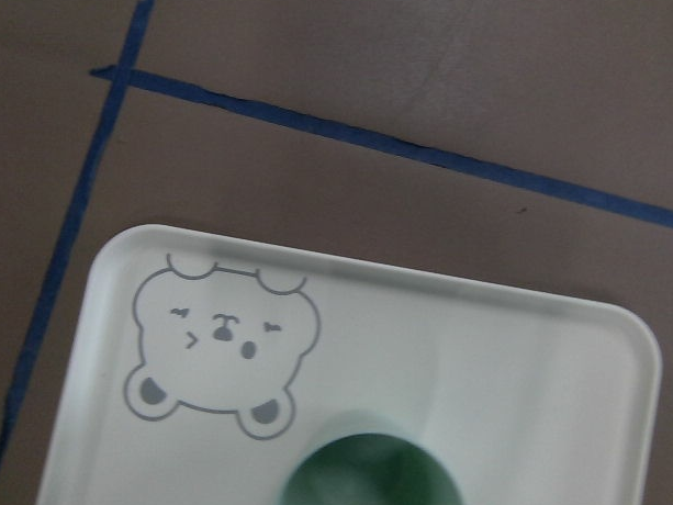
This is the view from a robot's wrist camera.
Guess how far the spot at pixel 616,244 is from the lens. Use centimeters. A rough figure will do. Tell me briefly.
Close to 28 centimeters.
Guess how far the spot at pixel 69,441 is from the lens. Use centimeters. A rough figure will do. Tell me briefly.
Close to 26 centimeters.
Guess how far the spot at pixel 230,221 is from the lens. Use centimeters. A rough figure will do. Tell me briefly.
Close to 28 centimeters.
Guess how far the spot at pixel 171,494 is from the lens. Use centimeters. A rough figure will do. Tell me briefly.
Close to 27 centimeters.
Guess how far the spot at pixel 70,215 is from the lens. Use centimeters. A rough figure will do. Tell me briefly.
Close to 28 centimeters.
